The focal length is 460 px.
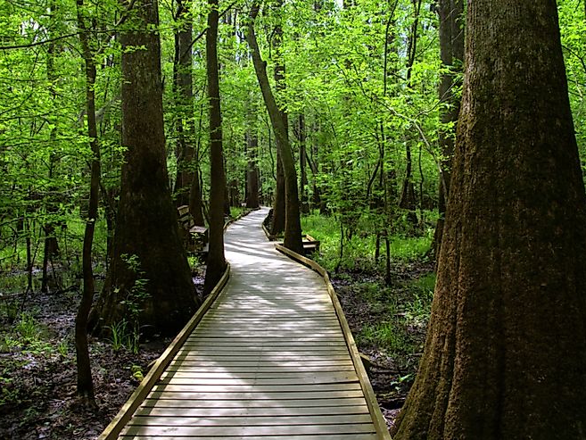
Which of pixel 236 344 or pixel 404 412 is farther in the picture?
pixel 236 344

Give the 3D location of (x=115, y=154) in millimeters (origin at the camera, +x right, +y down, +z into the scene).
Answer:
(-3405, -1251, 9023)

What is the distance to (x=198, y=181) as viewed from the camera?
17.5 m

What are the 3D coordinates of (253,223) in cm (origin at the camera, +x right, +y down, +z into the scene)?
(-195, 18, 2319)

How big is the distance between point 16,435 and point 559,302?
17.5ft

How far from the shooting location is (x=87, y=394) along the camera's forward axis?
17.9 feet

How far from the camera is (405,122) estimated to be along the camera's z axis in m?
8.26

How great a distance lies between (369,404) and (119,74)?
6.45 m

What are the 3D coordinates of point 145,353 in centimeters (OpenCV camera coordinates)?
(-228, 208, 727)

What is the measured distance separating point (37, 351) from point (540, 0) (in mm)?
6331

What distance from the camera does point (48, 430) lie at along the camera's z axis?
16.5ft

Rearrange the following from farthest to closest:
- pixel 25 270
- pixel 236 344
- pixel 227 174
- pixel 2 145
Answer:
pixel 227 174 → pixel 25 270 → pixel 236 344 → pixel 2 145

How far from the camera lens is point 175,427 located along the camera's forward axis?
13.5 feet

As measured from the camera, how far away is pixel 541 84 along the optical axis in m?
3.03

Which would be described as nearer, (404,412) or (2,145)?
(404,412)

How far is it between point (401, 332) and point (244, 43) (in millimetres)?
12221

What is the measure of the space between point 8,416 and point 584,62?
969cm

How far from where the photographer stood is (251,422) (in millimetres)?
4182

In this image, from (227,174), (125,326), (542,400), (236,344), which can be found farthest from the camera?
(227,174)

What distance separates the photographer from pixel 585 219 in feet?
9.84

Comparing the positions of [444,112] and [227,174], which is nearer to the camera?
[444,112]

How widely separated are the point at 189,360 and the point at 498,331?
3.86 m

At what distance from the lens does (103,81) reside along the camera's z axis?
840 centimetres
